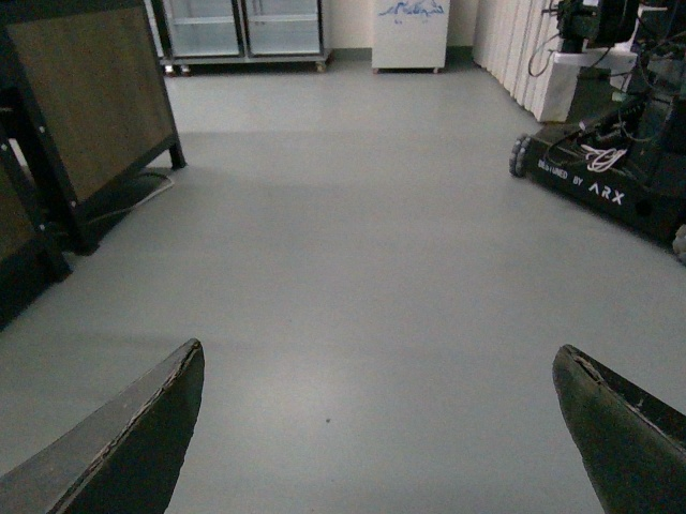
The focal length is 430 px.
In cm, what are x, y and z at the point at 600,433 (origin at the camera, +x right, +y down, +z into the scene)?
(5.1, 3.4, 8.3)

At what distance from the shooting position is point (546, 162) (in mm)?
1315

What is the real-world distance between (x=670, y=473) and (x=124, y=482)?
8.9 centimetres

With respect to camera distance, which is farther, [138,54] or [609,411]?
[138,54]

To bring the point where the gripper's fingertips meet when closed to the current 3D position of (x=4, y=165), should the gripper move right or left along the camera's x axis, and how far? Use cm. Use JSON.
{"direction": "left", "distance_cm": 72.9}

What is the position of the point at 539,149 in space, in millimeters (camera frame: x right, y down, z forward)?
(621, -358, 1344)

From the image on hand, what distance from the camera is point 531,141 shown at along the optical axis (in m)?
1.38

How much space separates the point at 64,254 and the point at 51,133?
1.055ft

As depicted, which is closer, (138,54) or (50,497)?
(50,497)

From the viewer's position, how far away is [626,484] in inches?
3.06

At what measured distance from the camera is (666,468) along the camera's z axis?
6.9cm

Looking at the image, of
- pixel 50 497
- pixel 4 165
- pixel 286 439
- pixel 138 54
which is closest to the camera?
pixel 50 497

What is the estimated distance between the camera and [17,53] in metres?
0.92

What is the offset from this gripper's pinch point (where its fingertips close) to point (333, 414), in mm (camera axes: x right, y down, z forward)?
(-23, 223, 583)

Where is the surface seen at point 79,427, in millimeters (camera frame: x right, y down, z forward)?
(-43, 27, 68)

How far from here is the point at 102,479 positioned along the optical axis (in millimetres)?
64

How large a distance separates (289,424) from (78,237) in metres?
0.82

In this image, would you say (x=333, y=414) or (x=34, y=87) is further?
(x=34, y=87)

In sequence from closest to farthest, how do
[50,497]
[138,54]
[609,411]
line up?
[50,497] → [609,411] → [138,54]

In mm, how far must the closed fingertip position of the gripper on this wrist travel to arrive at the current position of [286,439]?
607

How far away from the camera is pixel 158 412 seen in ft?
0.25

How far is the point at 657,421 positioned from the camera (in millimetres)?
72

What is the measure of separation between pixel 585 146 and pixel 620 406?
1380mm

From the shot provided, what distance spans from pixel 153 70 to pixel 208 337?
106.8 cm

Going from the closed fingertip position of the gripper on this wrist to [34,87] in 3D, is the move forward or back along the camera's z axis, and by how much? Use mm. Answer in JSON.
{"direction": "forward", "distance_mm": 859}

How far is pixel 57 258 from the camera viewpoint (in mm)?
1038
